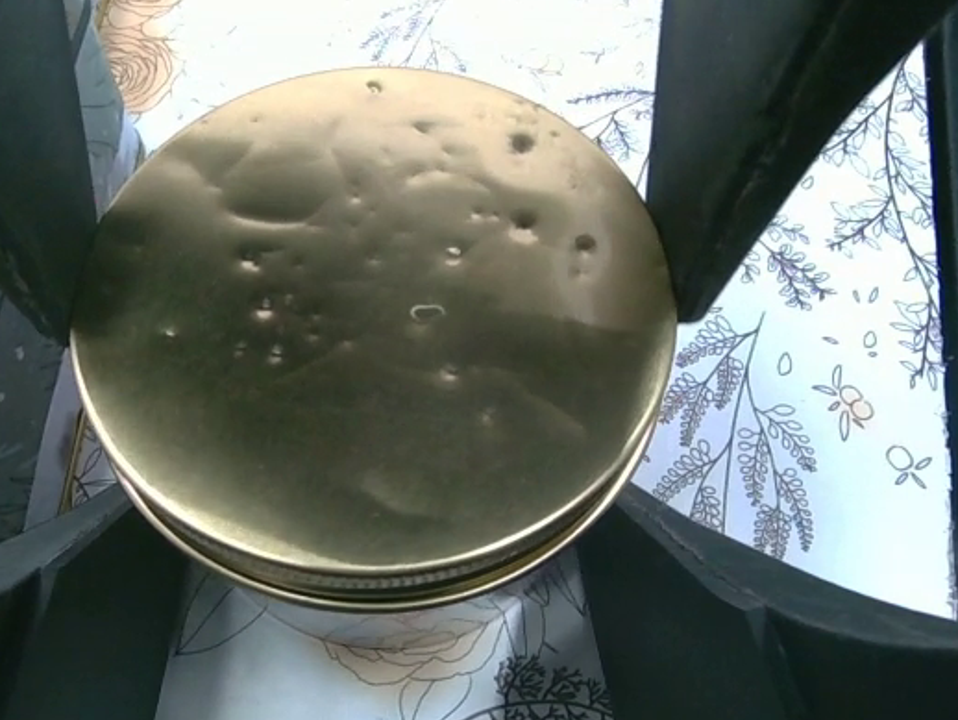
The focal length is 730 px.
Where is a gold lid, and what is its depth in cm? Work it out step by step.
Location: (374, 326)
Endpoints: (73, 329), (674, 329)
Apparent span = 674 - 73 = 601 px
Real span: about 7.8 cm
Distance = focal length * real span / apparent span = 730 * 7.8 / 601 = 9.5 cm
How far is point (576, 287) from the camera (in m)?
0.094
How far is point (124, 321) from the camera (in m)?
0.095
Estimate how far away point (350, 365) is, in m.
0.090
